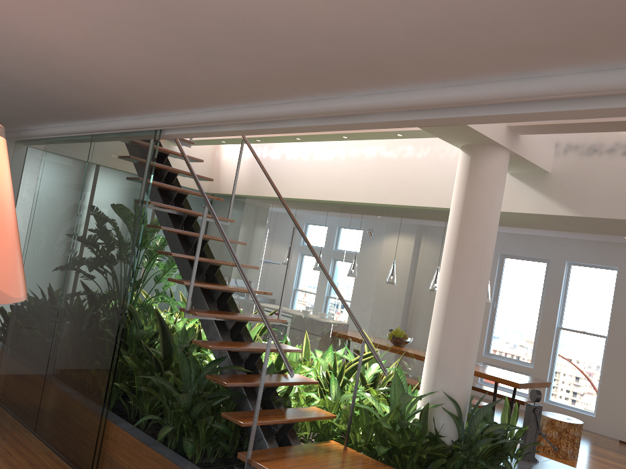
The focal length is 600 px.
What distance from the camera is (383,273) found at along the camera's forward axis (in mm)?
5505

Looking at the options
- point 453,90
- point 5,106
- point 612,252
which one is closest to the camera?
point 453,90

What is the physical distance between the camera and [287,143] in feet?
21.3

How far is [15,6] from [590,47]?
199cm

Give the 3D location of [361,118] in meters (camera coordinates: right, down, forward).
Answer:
(0.22, -0.53, 2.71)

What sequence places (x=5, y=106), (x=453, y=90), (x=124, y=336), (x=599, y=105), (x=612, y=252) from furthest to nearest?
1. (x=612, y=252)
2. (x=124, y=336)
3. (x=5, y=106)
4. (x=453, y=90)
5. (x=599, y=105)

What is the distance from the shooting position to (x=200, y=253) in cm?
447

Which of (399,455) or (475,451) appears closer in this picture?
(399,455)

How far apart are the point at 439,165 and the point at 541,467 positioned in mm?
2539

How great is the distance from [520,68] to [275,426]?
2.45 metres

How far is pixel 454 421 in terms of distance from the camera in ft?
12.4

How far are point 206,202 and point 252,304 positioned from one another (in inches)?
123

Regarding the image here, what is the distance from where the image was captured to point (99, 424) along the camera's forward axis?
3.77 meters

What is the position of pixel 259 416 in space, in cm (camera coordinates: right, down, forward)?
(-31, 105, 341)

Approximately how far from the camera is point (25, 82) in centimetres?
346

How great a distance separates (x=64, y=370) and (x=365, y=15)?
3502 millimetres

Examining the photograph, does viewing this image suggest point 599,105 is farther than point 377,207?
No

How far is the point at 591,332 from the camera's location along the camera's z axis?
28.3ft

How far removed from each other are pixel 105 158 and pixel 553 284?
7.08 meters

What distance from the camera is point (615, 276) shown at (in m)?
8.53

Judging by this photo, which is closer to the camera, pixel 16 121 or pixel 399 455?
pixel 399 455

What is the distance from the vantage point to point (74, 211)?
4.53m

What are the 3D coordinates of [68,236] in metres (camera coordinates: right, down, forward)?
(-1.86, 0.02, 4.53)
